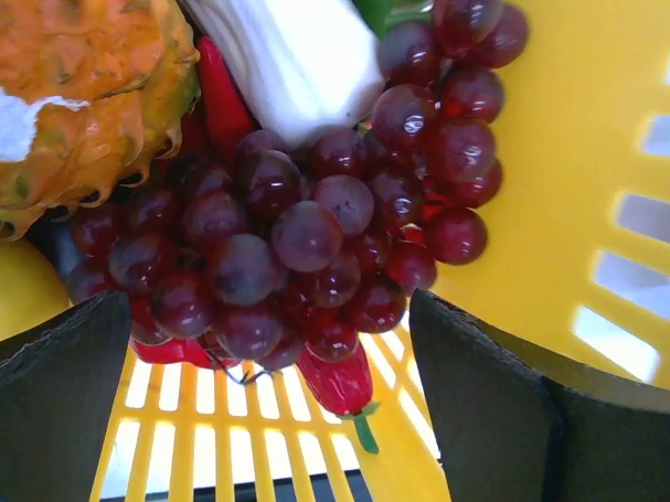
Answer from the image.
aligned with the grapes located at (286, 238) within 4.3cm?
Yep
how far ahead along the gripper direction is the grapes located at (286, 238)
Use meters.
~0.006m
